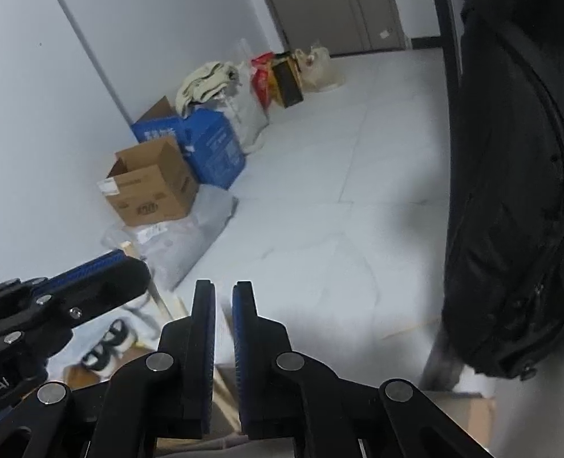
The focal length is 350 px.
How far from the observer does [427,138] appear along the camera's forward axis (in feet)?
4.087

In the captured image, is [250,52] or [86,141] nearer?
[86,141]

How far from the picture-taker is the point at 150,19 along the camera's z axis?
49.01 inches

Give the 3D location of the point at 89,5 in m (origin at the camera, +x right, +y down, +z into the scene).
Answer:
(-0.684, -0.828, 0.958)

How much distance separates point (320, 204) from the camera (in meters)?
1.169

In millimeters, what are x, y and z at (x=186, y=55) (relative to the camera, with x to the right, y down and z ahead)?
(-435, -827, 1473)

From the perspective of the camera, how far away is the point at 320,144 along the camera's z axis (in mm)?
1427

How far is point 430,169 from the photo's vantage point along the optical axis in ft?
3.694

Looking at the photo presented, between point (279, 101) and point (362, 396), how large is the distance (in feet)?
5.996

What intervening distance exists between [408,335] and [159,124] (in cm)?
104.7

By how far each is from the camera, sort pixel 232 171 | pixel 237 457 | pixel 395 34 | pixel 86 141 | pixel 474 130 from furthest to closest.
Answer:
pixel 395 34
pixel 232 171
pixel 86 141
pixel 474 130
pixel 237 457

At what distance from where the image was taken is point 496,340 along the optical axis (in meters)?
0.296

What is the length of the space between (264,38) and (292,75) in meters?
0.684

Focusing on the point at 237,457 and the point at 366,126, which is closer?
the point at 237,457

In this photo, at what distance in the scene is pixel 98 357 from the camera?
2.738 feet

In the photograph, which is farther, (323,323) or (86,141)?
(86,141)

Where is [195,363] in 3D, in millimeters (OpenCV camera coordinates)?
(-21, 36, 85)

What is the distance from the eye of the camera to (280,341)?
3.93 inches

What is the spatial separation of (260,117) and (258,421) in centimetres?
157.5

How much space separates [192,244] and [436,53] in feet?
5.818

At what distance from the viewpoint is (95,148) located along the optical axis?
3.554 feet

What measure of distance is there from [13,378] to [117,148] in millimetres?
1262

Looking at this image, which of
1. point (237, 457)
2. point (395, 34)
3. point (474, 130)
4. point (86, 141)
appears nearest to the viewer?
point (237, 457)
